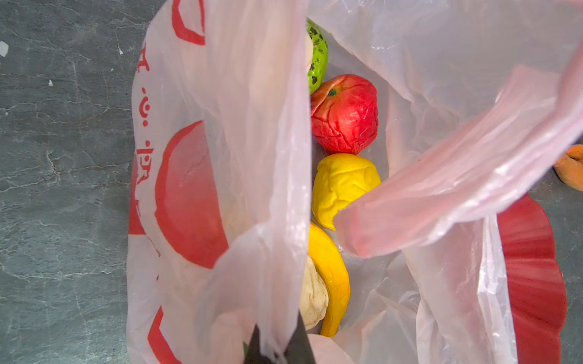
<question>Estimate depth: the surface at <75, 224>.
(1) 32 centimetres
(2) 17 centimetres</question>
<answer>2</answer>
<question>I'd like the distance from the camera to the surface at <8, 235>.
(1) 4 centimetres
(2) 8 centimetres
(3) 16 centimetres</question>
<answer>3</answer>
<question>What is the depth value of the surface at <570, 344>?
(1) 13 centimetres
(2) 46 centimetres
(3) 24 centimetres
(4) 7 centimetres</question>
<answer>2</answer>
